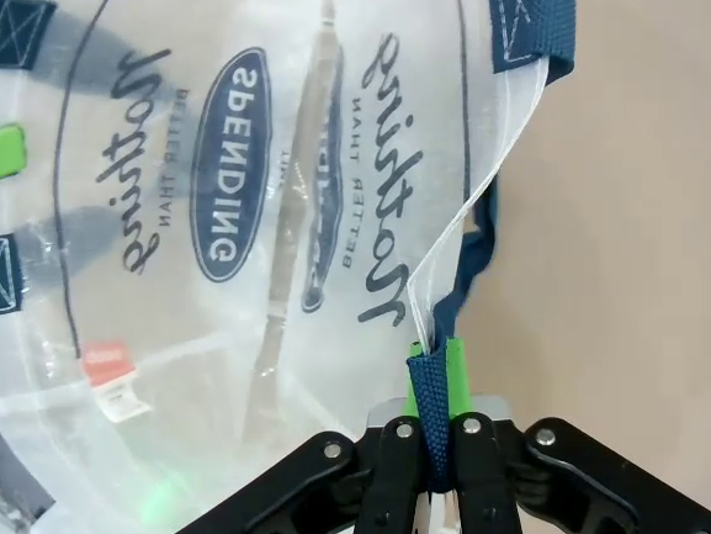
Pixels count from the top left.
<question>Find the depth of the shopping bag at <232, 172>. No need to be exact. Don't use digits.</question>
<answer>Nineteen centimetres.</answer>
<question>Distance of the shopping bag at <232, 172> relative to point <364, 469>? No need to be exact. Don't use digits.</question>
<answer>Fourteen centimetres.</answer>
<question>How far into the scene is point <406, 475>, counting from the camera? No need to be exact. Don't use digits.</question>
<answer>Eight centimetres.</answer>
<question>depth from camera for point <255, 165>
No need to be exact. Don't use digits.</question>
<answer>Nineteen centimetres.</answer>
<question>How far back from the lens is point <364, 469>? No need to be exact. Don't use digits.</question>
<answer>Nine centimetres.</answer>
